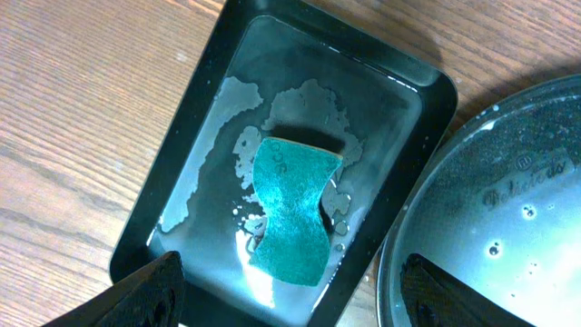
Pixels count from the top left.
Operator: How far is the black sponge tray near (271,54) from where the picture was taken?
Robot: 25.6 cm
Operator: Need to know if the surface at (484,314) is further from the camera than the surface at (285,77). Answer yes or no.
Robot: No
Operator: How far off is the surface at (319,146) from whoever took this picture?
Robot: 26.2 cm
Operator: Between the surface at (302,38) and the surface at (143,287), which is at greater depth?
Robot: The surface at (302,38)
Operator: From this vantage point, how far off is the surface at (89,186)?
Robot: 27.5 cm
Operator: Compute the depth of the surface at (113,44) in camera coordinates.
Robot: 26.2 cm
